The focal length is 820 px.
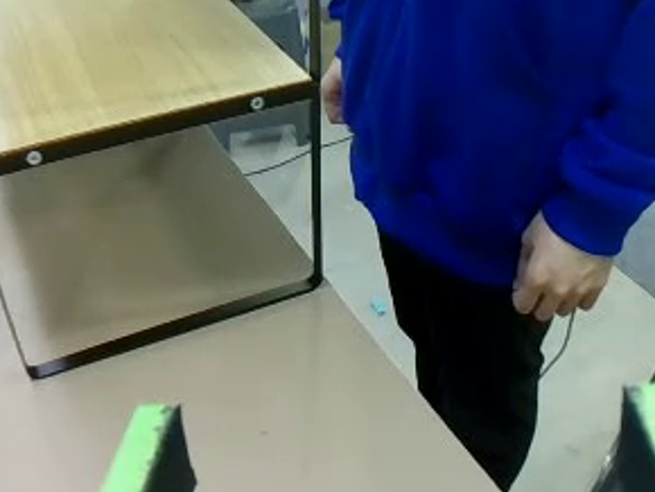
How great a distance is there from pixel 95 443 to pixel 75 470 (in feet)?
0.07

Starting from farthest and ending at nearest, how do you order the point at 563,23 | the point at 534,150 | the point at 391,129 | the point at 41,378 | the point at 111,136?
the point at 391,129, the point at 534,150, the point at 563,23, the point at 41,378, the point at 111,136

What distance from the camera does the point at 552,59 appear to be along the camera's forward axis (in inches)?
23.85

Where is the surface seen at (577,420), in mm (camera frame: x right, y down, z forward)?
(469, 338, 1478)

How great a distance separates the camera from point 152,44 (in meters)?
0.51

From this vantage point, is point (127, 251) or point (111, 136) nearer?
point (111, 136)

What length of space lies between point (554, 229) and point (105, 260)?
0.35m

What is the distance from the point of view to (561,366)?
62.55 inches

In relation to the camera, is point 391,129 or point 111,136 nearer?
point 111,136

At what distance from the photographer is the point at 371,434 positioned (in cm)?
46.8

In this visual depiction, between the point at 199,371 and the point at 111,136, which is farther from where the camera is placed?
the point at 199,371

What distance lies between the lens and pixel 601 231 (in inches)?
23.74

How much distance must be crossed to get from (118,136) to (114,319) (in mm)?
160

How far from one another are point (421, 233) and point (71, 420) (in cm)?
42.5

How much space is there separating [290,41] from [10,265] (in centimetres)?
181.0

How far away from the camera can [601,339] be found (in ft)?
5.39

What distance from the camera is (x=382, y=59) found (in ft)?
2.54

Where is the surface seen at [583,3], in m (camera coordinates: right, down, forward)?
(0.191, -0.179, 0.567)

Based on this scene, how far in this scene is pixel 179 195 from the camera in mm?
658

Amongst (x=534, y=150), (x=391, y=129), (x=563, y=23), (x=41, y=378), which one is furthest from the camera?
(x=391, y=129)

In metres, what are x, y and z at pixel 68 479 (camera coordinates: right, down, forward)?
(-0.148, 0.135, 0.438)

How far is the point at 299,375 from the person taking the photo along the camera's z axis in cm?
50.5

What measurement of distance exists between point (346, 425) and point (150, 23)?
0.970 feet
